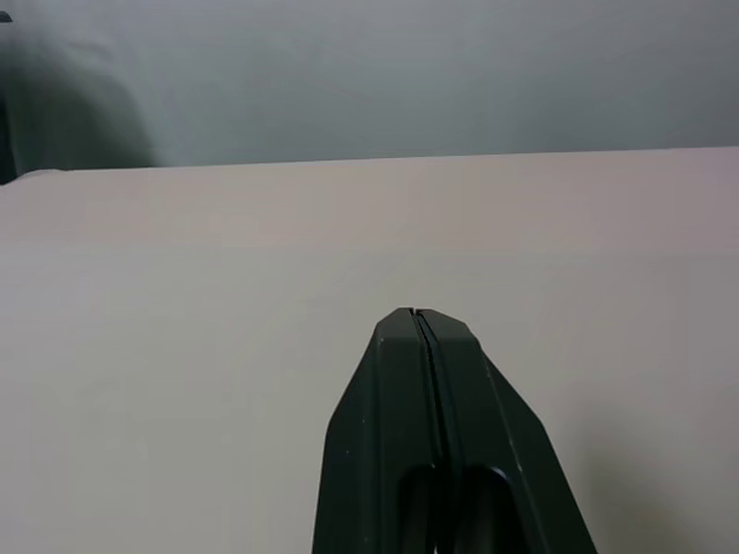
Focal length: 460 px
**Question:** Distance of the point at (65,89) from the lens?
[A] 17.2 in [B] 32.4 in [C] 4.8 in [D] 9.1 in
**Answer:** [B] 32.4 in

**Question:** Distance of the point at (136,65) from the lens?
[A] 31.1 in [B] 18.1 in [C] 53.7 in
**Answer:** [A] 31.1 in

**Question:** Distance of the point at (402,356) from the lens?
[A] 4.4 in [B] 1.8 in [C] 6.8 in [D] 2.8 in
**Answer:** [D] 2.8 in

**Question:** Distance of the point at (333,470) from the lens?
[A] 2.4 in [B] 6.0 in [C] 9.5 in [D] 3.8 in
**Answer:** [A] 2.4 in

**Question:** Distance of the point at (388,337) from the lens?
[A] 6.3 in [B] 13.5 in [C] 2.9 in [D] 29.0 in
**Answer:** [C] 2.9 in

**Question:** Distance of the point at (507,427) from the lens?
[A] 2.5 in [B] 10.2 in [C] 5.1 in
**Answer:** [A] 2.5 in

**Question:** Let me know the depth of the point at (387,427).
[A] 2.4 in [B] 1.4 in [C] 4.2 in [D] 0.8 in
**Answer:** [A] 2.4 in

